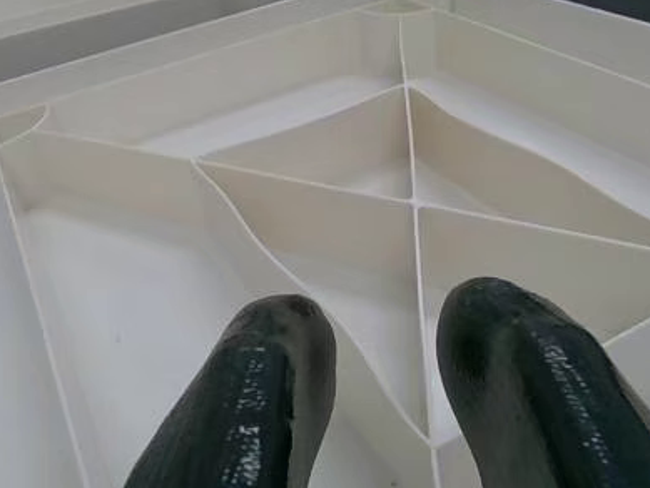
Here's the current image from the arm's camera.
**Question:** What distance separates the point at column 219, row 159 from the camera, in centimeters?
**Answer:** 24.6cm

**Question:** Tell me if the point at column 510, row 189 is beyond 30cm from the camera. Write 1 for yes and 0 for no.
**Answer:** 0

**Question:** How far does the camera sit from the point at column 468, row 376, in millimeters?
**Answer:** 86mm

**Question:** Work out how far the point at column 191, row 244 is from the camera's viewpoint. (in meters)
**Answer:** 0.232m

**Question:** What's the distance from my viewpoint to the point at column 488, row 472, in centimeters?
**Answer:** 8.1cm

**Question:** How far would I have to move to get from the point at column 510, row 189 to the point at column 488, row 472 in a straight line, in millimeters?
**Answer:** 159mm

